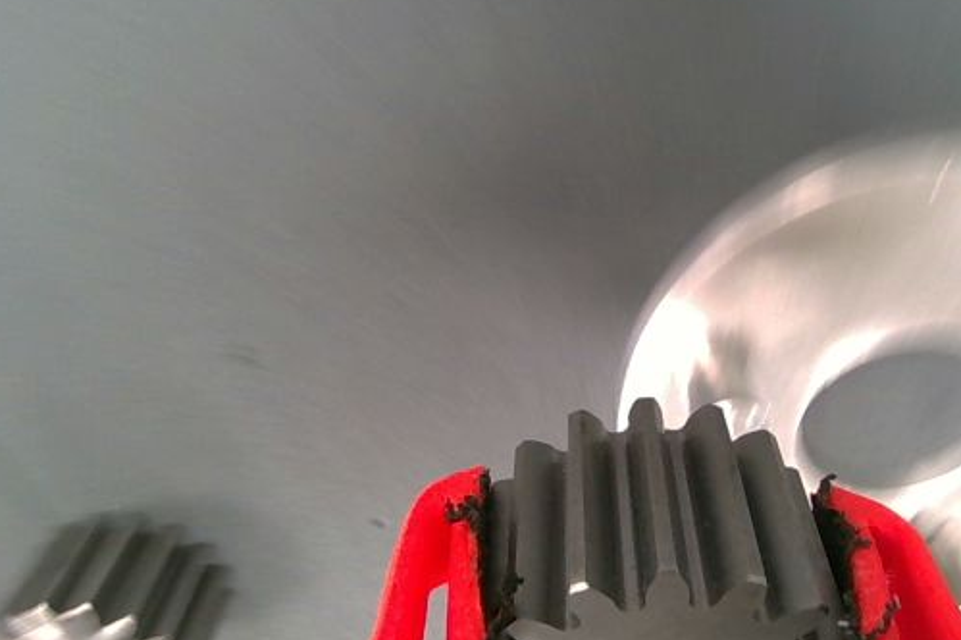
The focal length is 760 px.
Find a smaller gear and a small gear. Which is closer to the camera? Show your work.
Smaller gear: pixel (106, 629), depth ≈ 17.9 cm
Small gear: pixel (659, 565), depth ≈ 7.2 cm
Comparison: 7.2 < 17.9
Answer: small gear
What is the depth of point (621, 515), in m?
0.08
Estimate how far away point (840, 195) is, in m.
0.15
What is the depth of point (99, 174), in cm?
14.7
